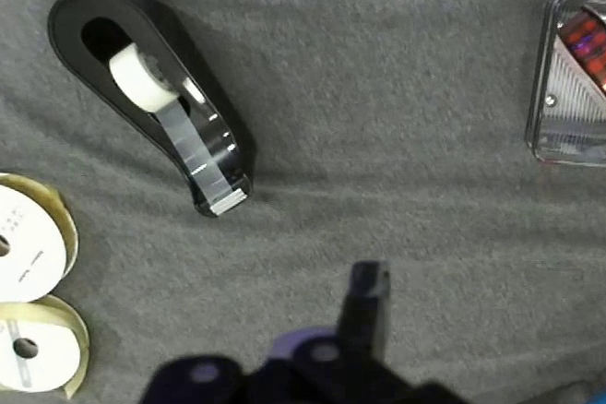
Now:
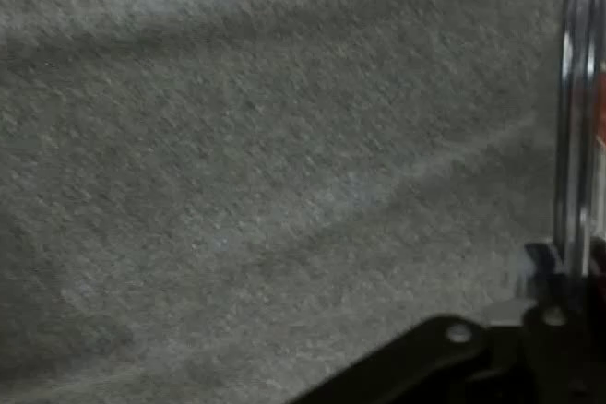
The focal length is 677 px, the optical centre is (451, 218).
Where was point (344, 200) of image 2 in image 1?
[460, 141]
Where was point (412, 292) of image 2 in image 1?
[479, 202]
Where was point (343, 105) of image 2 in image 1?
[478, 89]
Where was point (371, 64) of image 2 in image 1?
[502, 71]
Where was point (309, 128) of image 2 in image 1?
[455, 96]
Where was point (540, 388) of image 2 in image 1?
on the gripper
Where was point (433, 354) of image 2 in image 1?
on the gripper
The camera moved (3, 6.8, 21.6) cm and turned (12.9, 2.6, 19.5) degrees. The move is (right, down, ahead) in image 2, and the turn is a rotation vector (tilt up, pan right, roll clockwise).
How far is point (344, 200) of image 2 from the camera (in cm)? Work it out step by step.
In image 1: (460, 141)
Lens distortion: small
Without the rotation = (460, 141) rotated by (-12.9, -2.6, -19.5) degrees = (429, 298)
Shift in y = 298 − 200 = 98 px
Pixels from centre = 298 − 218 = 80 px
Depth = (focal length × move down − pixels from centre × move ahead) ÷ shift = (677 × 6.8 − 80 × 21.6) ÷ 98 = (4603.6 − 1728) ÷ 98 = 2875.6 ÷ 98 = 29.3 cm
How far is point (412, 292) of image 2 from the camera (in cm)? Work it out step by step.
In image 1: (479, 202)
Lens distortion: small
Without the rotation = (479, 202) rotated by (-12.9, -2.6, -19.5) degrees = (468, 350)
Shift in y = 350 − 292 = 58 px
Pixels from centre = 350 − 218 = 132 px
Depth = (focal length × move down − pixels from centre × move ahead) ÷ shift = (677 × 6.8 − 132 × 21.6) ÷ 58 = (4603.6 − 2851.2) ÷ 58 = 1752.4 ÷ 58 = 30.2 cm
